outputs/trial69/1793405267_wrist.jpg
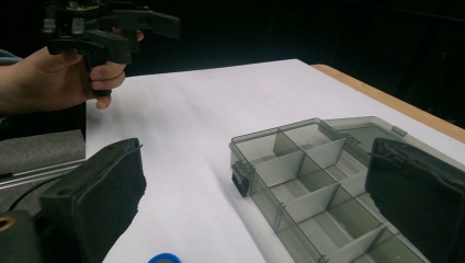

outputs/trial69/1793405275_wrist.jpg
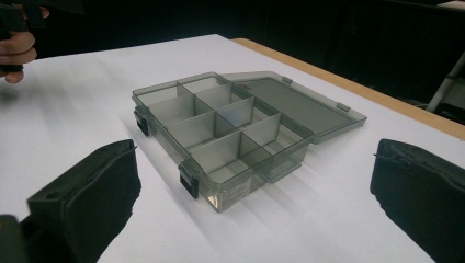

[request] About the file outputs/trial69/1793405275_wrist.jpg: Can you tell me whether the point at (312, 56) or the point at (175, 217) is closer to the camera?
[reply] The point at (175, 217).
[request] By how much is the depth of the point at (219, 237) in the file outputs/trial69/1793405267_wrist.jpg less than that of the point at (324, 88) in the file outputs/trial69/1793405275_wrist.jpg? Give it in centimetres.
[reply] 23.8 cm.
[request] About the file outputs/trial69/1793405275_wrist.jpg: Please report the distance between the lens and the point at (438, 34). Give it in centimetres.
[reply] About 125.2 cm.
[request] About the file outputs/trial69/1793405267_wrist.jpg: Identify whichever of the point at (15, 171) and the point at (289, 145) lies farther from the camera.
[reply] The point at (15, 171).
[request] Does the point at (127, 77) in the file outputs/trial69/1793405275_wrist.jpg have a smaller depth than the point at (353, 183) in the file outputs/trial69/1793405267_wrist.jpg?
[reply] Nope.
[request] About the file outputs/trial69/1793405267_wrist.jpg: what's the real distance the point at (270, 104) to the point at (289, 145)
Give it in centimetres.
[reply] About 16.4 cm.
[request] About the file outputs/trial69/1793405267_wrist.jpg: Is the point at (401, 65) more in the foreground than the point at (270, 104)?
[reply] Nope.
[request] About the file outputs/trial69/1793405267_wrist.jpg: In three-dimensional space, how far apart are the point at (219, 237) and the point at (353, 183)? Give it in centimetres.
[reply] About 14.1 cm.
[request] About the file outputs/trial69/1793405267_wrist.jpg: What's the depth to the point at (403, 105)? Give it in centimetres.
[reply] About 48.3 cm.
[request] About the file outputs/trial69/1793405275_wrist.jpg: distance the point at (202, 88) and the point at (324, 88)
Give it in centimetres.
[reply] About 23.5 cm.
